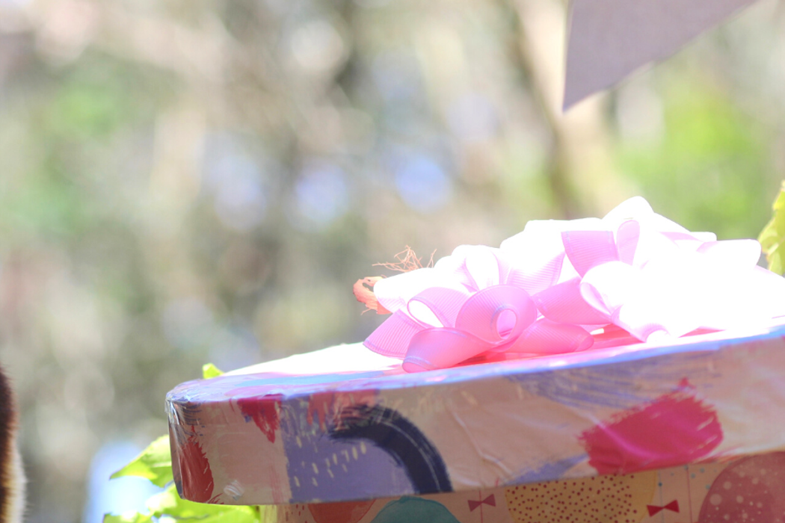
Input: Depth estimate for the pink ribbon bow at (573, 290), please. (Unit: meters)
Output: The depth is 0.473 m.
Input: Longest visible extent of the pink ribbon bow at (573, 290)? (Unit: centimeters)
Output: My estimate is 15.5 cm.
